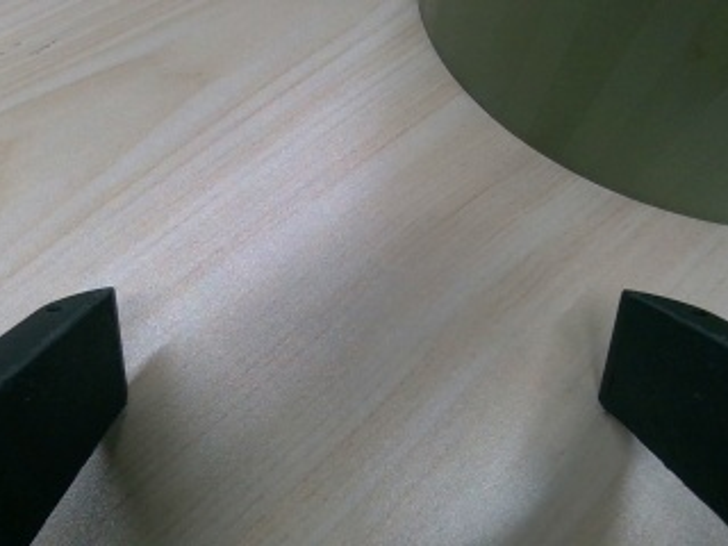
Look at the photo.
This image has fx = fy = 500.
If I drew a straight line from the surface at (199, 103) to the surface at (342, 481), how long would it be? No need to be exact.
10 cm
Identify the one closer to the camera: the surface at (199, 103) or the surface at (342, 481).
the surface at (342, 481)
In terms of depth, which comes first from the camera: the surface at (39, 169) or the surface at (399, 487)?
the surface at (399, 487)
